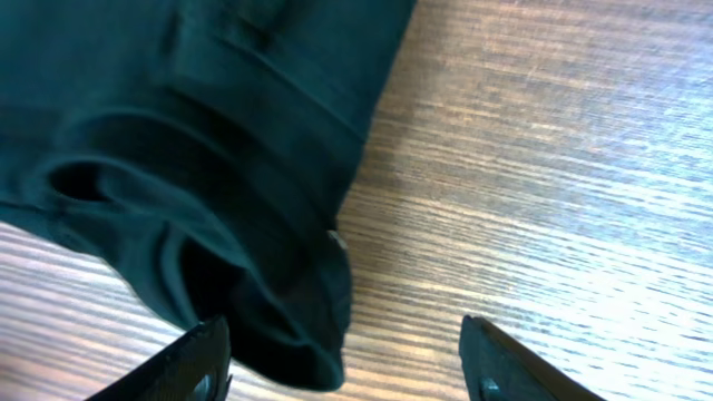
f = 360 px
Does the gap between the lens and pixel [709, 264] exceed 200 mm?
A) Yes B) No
B) No
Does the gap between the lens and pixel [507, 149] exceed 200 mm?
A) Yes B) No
B) No
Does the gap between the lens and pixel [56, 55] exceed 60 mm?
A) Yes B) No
A) Yes
